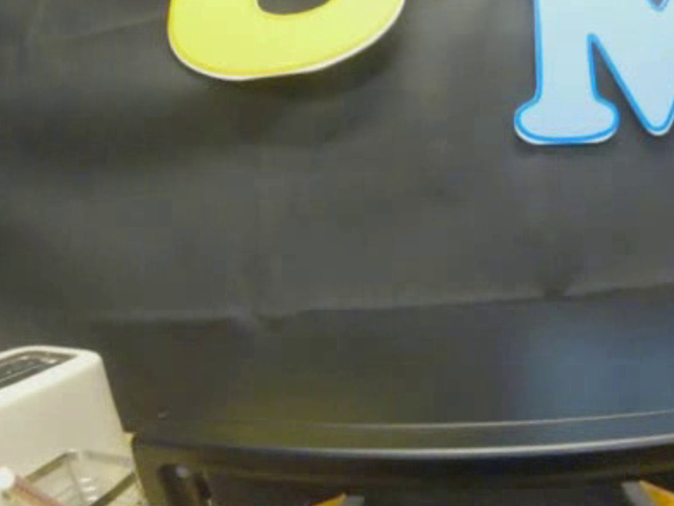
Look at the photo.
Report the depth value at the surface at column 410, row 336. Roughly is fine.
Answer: Depth: 359 millimeters.
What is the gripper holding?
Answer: The gripper doesn't appear to be holding anything.
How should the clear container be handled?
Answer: Grip it gently and keep it level.
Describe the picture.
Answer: Parts of yellow and blue cutout letters are on a dark backdrop, above a black object with a curved edge, with a white toaster and a clear container at the lower left.
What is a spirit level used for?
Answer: It is used to check whether a surface is level or upright.
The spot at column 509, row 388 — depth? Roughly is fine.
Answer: Roughly 236 millimeters from the viewpoint.
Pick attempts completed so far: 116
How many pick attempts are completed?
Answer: 116 pick attempts
